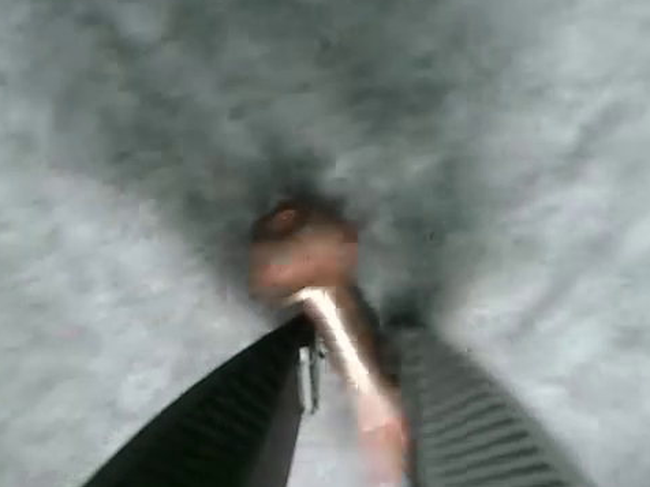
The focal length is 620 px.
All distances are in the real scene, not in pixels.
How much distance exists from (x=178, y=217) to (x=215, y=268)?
1.3 cm

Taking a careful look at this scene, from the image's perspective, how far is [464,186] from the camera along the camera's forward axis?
11.2 cm

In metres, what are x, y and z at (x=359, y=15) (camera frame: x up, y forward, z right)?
(0.037, 0.101, 0.006)

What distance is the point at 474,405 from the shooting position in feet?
0.327

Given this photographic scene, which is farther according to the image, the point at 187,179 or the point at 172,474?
the point at 187,179

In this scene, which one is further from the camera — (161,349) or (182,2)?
(161,349)

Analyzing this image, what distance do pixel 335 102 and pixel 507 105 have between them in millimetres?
29

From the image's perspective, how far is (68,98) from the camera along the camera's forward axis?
116 mm

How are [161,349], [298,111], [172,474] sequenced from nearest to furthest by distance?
[172,474] → [298,111] → [161,349]

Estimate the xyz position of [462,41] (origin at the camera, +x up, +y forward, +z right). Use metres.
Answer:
(0.033, 0.100, 0.022)

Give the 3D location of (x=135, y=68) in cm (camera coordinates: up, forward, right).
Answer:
(3.1, 11.1, -3.4)

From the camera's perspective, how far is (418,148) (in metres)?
0.110

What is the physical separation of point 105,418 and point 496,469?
0.110 metres

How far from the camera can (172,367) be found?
0.147 m

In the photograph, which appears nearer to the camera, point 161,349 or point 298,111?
point 298,111

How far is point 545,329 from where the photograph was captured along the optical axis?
0.124m

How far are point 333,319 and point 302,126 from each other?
3.8cm

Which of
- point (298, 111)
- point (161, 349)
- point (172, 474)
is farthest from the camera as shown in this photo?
point (161, 349)

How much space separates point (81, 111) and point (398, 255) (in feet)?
0.218

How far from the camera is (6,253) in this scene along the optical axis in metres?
0.137

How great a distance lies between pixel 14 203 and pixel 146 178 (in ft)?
0.102

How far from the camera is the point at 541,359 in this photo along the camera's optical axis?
12.8cm

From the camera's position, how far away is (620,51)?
0.317ft
